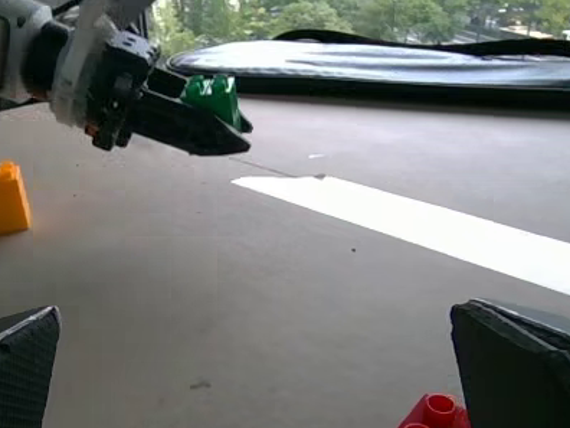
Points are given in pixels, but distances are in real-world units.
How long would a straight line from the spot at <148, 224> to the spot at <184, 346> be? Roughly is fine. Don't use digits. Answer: six inches
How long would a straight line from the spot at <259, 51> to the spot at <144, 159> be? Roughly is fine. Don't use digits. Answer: fifteen inches
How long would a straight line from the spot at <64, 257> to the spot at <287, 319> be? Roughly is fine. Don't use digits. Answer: six inches
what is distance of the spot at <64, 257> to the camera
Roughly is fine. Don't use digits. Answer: thirteen inches
